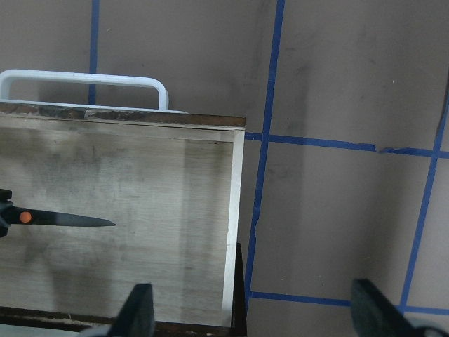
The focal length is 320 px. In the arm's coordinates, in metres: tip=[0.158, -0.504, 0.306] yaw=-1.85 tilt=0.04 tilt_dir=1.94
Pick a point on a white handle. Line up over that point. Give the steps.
White handle: at (8, 76)
Spot straight below the gripper: (241, 184)
Error right in the image ≈ -0.225 m
Error up in the image ≈ 0.133 m
Image right, in the arm's axes = (cos(yaw), sin(yaw)) = (cos(-1.85), sin(-1.85)) = (-0.276, -0.961)
Image up, in the arm's axes = (-sin(yaw), cos(yaw)) = (0.961, -0.276)
Move = error right × image right + error up × image up = -0.225 × (-0.276, -0.961) + 0.133 × (0.961, -0.276) = (0.190, 0.180) m
New position = tip + move = (0.158, -0.504) + (0.190, 0.180) = (0.348, -0.324) m
Distance to move = √(0.190² + 0.180²) = 0.262 m
Already lined up (within 0.02 m)? 0.262 ≥ 0.02, so no
